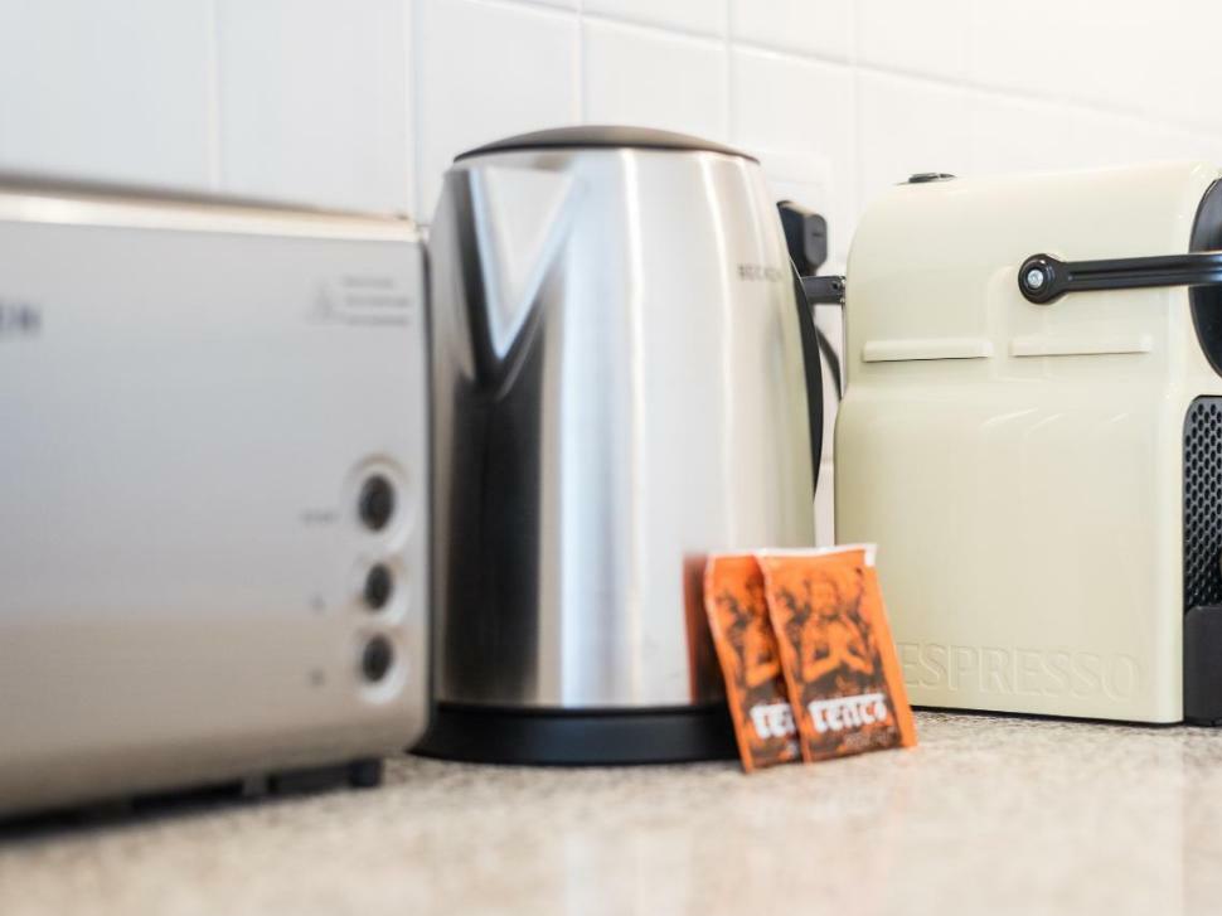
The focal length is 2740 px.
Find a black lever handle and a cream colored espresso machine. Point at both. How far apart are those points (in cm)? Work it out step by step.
Black lever handle: pixel (1207, 272), depth ≈ 111.1 cm
Cream colored espresso machine: pixel (1087, 445), depth ≈ 113.6 cm
Difference in the image plane ≈ 8.3 cm
Depth difference = 113.6 - 111.1 = 2.5 cm
Straight-line distance = √(difference in the image plane² + depth difference²) = √(8.3² + 2.5²) = 8.7 cm
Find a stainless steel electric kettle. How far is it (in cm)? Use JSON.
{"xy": [605, 437], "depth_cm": 102.8}
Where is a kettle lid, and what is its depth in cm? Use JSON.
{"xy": [602, 140], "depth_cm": 103.7}
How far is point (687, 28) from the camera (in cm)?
131.2
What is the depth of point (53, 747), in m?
0.877
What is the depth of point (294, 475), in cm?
93.2
